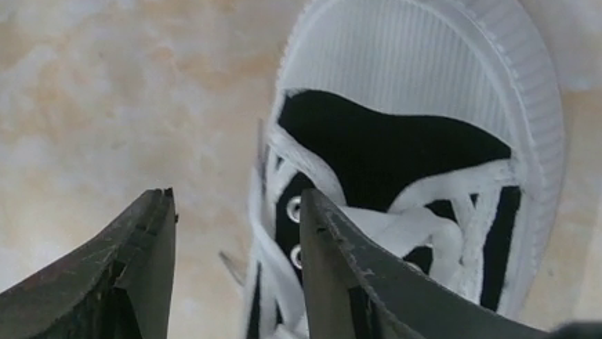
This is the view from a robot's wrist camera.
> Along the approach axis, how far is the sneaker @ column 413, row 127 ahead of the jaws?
About 0.036 metres, forward only.
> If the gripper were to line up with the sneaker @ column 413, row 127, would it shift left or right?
The answer is right.
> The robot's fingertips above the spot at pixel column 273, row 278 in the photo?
Yes.
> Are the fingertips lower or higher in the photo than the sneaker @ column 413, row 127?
In the photo, the fingertips appear lower than the sneaker @ column 413, row 127.
